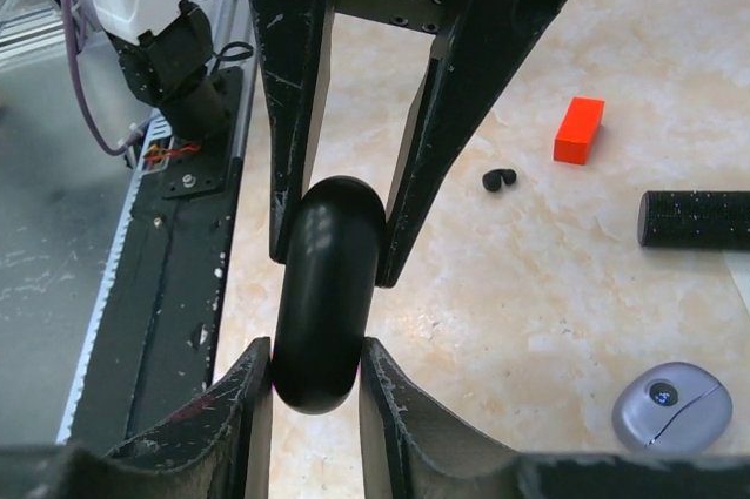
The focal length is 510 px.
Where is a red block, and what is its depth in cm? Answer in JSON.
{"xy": [578, 128], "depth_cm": 40.1}
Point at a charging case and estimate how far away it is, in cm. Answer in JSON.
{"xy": [328, 289], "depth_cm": 12.5}
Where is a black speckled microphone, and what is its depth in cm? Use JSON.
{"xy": [734, 221], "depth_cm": 31.9}
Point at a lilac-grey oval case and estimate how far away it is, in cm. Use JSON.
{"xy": [671, 406], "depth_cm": 27.9}
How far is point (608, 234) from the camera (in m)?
0.374
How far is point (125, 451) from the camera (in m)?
0.071
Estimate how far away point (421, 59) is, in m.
0.537
